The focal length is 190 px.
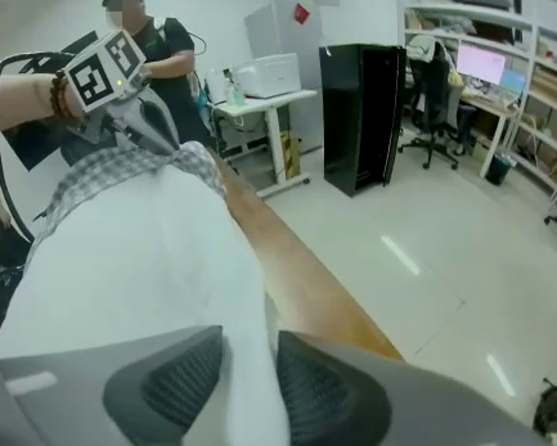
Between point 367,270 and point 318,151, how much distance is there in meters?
1.485

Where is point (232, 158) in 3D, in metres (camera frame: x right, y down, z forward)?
(-0.519, -0.745, 2.137)

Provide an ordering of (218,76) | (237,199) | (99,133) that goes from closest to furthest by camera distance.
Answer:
(99,133)
(237,199)
(218,76)

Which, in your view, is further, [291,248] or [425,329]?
[425,329]

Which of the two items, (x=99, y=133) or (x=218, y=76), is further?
(x=218, y=76)

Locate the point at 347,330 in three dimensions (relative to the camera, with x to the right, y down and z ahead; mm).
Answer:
(89, 132, 217)

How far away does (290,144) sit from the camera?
1519 mm

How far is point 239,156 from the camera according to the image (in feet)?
7.124

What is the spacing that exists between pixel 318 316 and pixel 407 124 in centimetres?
318.6

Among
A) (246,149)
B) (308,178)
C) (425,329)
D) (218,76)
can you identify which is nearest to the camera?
(425,329)

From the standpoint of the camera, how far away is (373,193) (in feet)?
4.828

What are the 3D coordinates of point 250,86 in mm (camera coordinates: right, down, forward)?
(-166, -910, 1143)

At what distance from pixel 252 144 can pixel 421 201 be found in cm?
178.1

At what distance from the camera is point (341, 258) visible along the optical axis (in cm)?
110.8

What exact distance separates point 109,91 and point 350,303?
0.396 metres

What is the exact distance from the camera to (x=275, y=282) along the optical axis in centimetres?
27.9

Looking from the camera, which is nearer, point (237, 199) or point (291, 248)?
point (291, 248)

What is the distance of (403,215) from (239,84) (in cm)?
146.6

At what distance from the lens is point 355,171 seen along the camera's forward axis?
132.2 cm

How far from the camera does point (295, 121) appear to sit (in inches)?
71.36

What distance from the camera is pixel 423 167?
1.644 meters

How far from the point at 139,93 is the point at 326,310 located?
0.399 meters

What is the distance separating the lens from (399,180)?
154.6cm
